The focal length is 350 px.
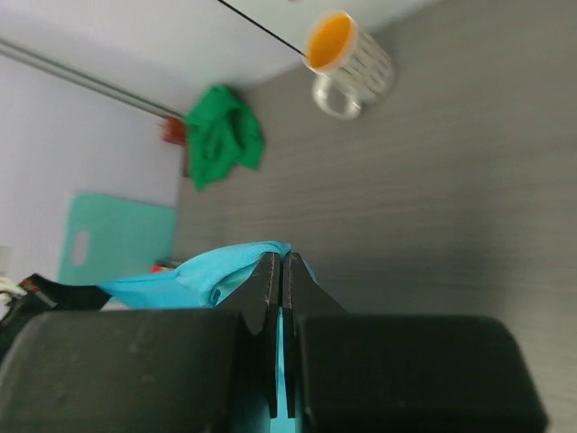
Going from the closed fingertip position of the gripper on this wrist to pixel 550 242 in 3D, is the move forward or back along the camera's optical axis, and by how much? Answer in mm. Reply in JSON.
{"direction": "forward", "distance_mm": 227}

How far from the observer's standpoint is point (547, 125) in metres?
0.397

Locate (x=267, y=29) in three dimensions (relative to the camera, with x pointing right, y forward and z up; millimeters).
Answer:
(-40, 615, 327)

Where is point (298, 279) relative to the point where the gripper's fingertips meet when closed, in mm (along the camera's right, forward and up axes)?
(6, -40, -2)

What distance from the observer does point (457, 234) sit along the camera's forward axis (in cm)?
44.3

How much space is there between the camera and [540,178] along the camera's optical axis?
393 millimetres

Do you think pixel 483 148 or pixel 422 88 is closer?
pixel 483 148

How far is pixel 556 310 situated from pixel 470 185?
16.7 cm

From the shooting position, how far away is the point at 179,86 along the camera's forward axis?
0.836 metres

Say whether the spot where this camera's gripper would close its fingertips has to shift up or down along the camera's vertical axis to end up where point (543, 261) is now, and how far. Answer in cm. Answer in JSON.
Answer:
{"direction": "down", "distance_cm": 3.1}

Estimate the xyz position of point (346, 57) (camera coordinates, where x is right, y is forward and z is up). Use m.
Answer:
(0.076, 0.471, 0.213)

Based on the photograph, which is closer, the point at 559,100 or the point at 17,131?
the point at 559,100

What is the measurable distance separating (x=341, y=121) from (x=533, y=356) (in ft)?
1.396

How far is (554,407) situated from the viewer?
1.155ft

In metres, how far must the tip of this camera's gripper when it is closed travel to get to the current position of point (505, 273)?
0.357

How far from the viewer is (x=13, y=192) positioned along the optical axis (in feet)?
2.351

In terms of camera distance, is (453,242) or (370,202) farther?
(370,202)

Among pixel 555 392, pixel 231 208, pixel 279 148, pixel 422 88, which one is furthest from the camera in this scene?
pixel 231 208

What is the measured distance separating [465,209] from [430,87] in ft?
0.613

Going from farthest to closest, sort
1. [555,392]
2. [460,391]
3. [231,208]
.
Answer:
[231,208], [555,392], [460,391]

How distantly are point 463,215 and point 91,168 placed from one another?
2.601ft

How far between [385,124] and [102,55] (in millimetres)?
604

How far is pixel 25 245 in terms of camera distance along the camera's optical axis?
0.727 m

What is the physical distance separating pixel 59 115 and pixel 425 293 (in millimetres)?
830

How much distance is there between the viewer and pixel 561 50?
40.0cm

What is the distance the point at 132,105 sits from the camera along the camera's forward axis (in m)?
0.896

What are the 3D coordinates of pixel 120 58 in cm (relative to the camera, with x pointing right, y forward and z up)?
(-35.7, 73.7, 33.3)
